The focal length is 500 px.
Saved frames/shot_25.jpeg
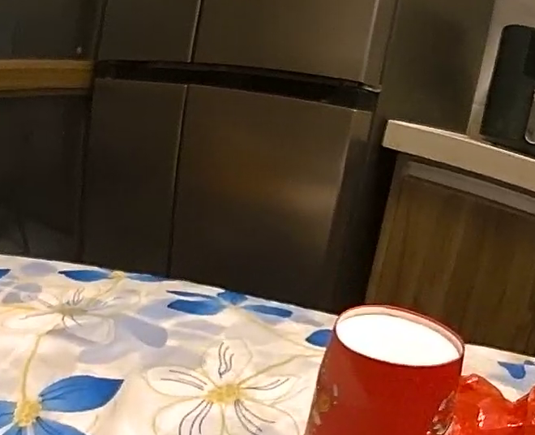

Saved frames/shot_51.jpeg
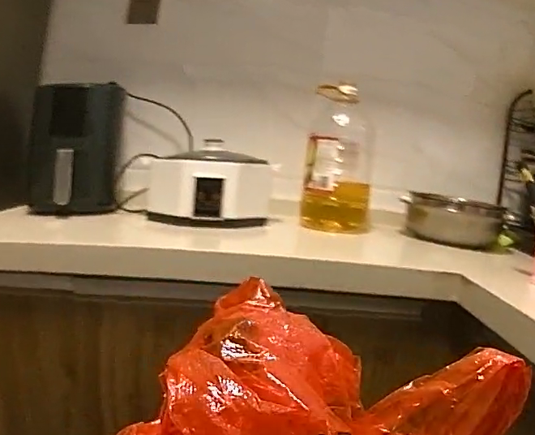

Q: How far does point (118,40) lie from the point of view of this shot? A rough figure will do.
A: Somewhere near 126 cm.
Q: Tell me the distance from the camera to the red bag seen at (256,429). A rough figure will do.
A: Maybe 12 cm.
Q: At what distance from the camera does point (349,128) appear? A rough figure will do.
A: Roughly 108 cm.
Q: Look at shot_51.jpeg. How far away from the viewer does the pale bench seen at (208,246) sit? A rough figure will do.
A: Somewhere near 79 cm.
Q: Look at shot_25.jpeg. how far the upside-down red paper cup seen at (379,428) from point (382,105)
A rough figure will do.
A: 72 cm or so.
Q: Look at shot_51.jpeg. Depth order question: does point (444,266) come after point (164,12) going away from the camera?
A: Nope
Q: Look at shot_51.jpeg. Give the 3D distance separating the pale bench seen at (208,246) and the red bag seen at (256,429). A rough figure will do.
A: Roughly 67 cm in a straight line.
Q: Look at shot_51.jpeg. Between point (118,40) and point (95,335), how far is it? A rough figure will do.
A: Straight line: 85 cm.
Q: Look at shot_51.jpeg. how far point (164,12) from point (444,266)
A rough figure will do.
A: They're about 98 cm apart.
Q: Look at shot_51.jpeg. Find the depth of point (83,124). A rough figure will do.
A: Roughly 106 cm from the viewpoint.
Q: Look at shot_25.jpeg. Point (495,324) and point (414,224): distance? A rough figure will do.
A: They're about 23 cm apart.
